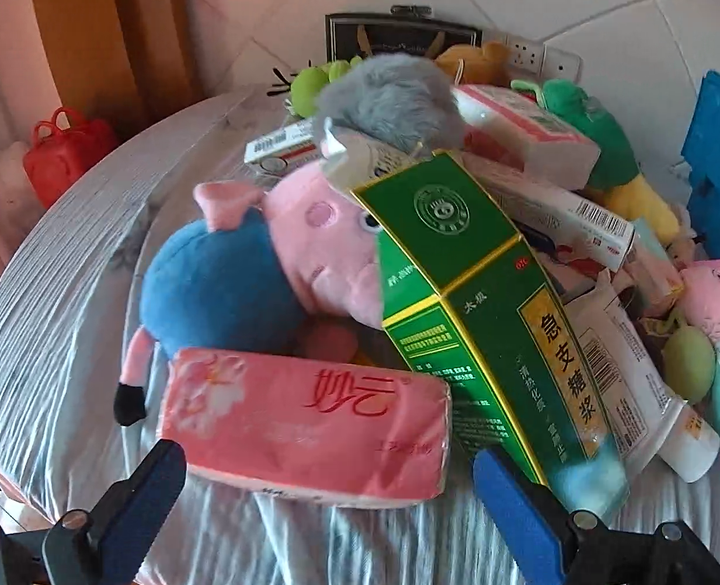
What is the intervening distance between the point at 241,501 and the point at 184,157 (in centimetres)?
42.0

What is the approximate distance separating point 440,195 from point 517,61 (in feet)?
2.284

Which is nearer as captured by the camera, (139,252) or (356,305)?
(356,305)

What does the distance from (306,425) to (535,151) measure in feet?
0.669

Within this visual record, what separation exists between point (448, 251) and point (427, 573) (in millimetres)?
155

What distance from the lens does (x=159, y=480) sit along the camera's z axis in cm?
7.7

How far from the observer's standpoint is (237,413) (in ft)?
0.412

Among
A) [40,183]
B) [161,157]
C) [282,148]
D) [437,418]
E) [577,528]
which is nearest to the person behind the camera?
[577,528]

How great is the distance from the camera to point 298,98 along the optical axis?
443mm

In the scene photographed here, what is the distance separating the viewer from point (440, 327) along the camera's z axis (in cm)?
12.8

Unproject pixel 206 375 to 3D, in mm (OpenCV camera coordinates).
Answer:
(-62, 32, 132)

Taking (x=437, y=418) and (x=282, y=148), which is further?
(x=282, y=148)

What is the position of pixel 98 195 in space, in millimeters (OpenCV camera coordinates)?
(-348, -148, 385)

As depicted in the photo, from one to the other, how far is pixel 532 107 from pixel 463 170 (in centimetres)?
16.4

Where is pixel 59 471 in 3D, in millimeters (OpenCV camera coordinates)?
(-198, 112, 153)

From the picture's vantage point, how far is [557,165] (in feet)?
0.690

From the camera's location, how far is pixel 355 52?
53.6 centimetres

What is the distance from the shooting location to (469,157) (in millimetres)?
205

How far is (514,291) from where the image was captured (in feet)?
0.426

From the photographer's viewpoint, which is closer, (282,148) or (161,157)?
(282,148)

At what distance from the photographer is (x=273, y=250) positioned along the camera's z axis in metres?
0.177

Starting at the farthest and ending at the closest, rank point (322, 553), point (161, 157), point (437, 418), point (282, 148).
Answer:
1. point (161, 157)
2. point (282, 148)
3. point (322, 553)
4. point (437, 418)

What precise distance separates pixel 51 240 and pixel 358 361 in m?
0.416
